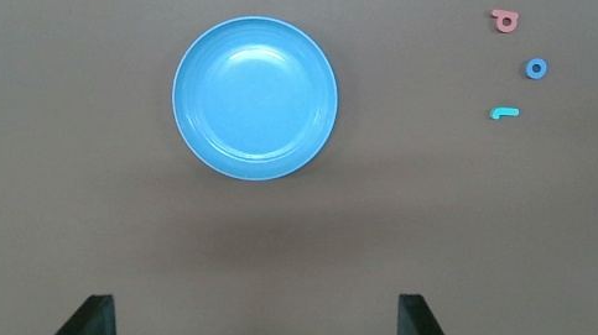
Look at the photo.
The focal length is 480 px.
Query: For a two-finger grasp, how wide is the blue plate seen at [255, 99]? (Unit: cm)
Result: 19.9 centimetres.
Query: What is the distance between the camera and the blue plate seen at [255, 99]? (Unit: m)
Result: 0.593 metres.
